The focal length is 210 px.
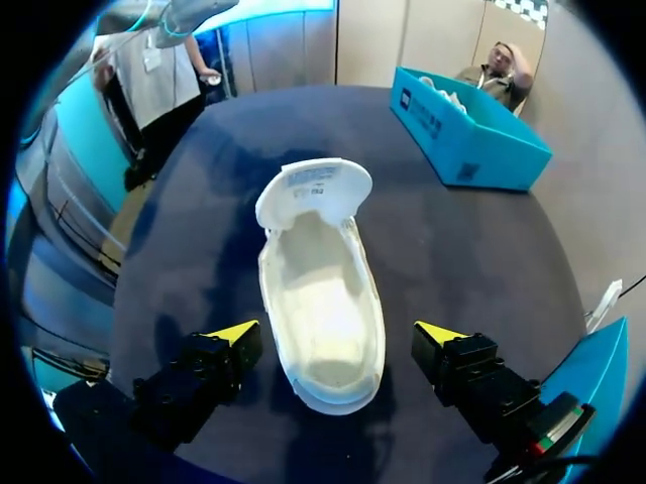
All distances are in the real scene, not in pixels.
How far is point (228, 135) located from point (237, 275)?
39.9 centimetres

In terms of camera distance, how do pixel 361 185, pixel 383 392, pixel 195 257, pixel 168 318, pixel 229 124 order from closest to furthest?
pixel 361 185 → pixel 383 392 → pixel 168 318 → pixel 195 257 → pixel 229 124

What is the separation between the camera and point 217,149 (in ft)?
1.333

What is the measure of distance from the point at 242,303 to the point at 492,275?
0.359 m

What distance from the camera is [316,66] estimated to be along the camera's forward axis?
130.2cm

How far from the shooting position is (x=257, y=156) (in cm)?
38.3

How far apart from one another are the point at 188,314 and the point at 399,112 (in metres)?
0.637

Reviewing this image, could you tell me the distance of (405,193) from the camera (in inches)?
13.28

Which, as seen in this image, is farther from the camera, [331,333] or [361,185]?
[331,333]

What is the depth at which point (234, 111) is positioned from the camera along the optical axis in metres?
0.525

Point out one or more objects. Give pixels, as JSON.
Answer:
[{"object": "white shoe", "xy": [322, 303]}]

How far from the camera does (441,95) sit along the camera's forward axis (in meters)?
0.286

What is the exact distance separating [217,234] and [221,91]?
6.627ft

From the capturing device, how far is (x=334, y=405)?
0.348 ft

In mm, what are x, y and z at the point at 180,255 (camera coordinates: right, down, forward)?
(-247, 12, 268)

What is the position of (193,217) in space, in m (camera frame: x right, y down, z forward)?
(-0.250, -0.053, 0.306)

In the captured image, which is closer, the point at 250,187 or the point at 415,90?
the point at 250,187

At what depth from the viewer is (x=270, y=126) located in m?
0.450
